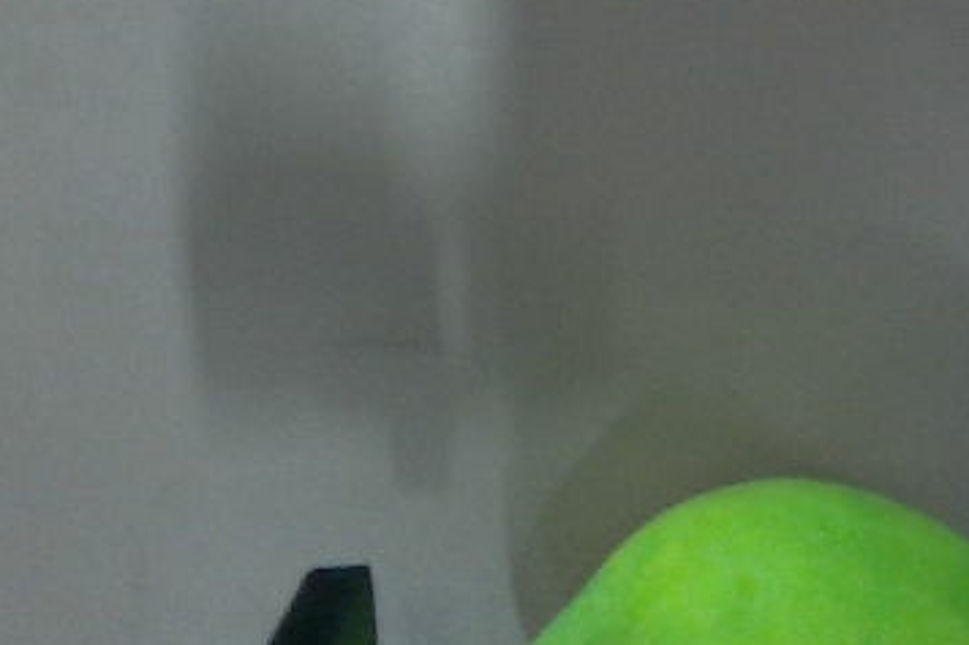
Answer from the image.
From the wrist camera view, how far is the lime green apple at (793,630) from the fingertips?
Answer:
0.3 in
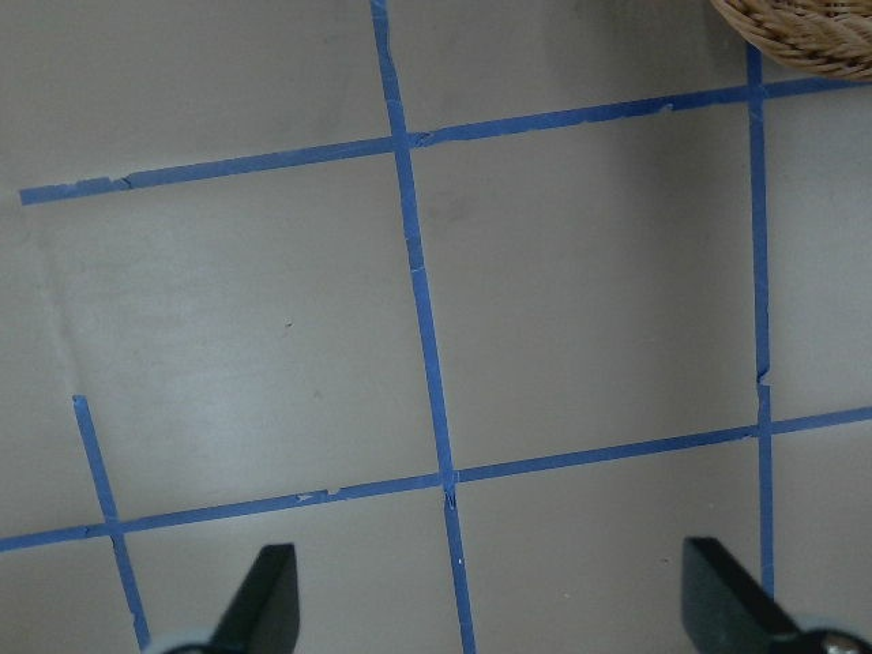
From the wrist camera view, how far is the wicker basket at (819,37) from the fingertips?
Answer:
14.1 in
